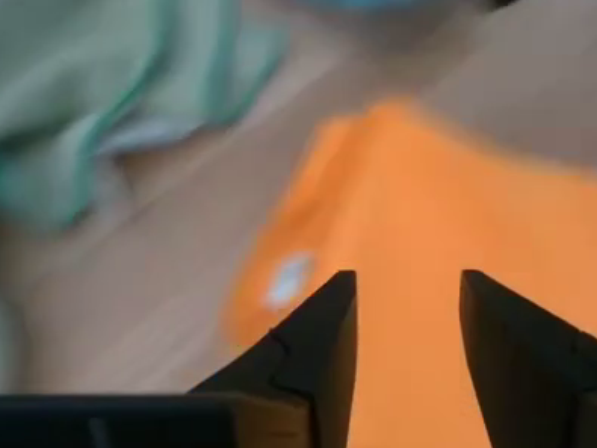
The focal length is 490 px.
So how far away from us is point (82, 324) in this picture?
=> 0.227 metres
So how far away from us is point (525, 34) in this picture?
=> 0.267 metres
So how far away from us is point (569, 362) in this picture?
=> 0.061 metres
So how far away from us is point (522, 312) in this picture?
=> 0.078 metres
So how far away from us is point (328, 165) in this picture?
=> 0.232 metres
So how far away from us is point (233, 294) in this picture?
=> 0.222 metres
